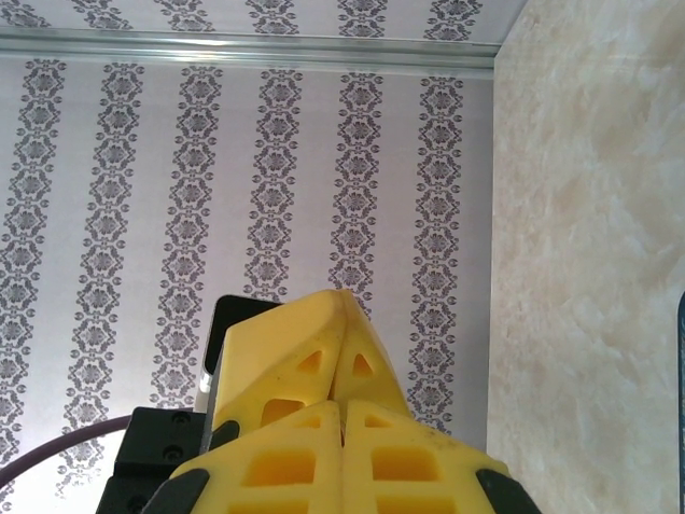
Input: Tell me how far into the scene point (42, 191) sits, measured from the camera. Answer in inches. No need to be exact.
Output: 27 inches
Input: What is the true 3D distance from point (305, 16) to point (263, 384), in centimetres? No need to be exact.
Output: 67 centimetres
